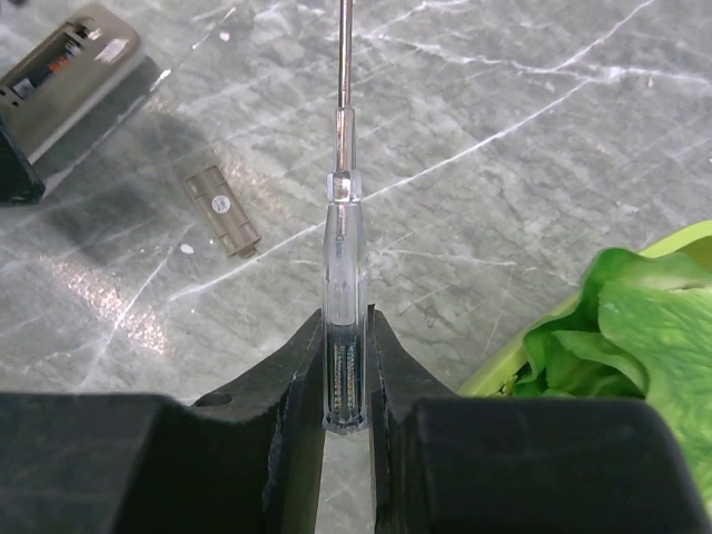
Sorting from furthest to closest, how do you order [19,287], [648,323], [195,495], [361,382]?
[19,287] → [648,323] → [361,382] → [195,495]

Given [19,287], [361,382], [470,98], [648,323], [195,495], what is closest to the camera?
[195,495]

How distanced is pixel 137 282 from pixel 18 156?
0.291 ft

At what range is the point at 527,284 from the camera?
0.299m

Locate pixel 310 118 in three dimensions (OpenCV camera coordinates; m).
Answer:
(-0.035, -0.096, 0.289)

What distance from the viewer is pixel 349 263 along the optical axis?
0.415 ft

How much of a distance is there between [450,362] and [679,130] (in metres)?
0.252

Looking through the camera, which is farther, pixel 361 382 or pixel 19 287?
pixel 19 287

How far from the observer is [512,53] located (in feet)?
1.036

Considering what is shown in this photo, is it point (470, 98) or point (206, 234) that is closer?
point (206, 234)

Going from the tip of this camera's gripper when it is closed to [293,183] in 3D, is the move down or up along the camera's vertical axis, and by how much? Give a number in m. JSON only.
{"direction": "up", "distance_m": 0.071}

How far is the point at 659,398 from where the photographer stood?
147 mm

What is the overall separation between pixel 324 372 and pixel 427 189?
20.4cm

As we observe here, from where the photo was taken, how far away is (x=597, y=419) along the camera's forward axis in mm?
33

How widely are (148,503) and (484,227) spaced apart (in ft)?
0.942

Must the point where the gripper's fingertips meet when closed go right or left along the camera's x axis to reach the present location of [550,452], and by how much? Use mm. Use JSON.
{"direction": "right", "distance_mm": 19}

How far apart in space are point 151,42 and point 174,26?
0.72 inches

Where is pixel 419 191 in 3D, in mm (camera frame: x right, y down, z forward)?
(37, -49, 294)

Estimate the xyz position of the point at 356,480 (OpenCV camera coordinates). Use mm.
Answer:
(-5, 133, 269)

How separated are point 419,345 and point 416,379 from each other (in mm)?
201

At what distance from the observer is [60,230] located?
25.9 centimetres

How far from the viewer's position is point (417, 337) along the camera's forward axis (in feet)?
0.931

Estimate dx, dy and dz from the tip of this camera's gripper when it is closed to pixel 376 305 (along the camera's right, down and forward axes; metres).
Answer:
(0.013, 0.008, 0.133)

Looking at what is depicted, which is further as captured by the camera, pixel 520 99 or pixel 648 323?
pixel 520 99

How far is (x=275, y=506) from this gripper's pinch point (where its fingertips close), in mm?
84

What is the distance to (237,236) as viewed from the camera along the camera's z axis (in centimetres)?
27.2

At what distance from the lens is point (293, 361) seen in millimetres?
97
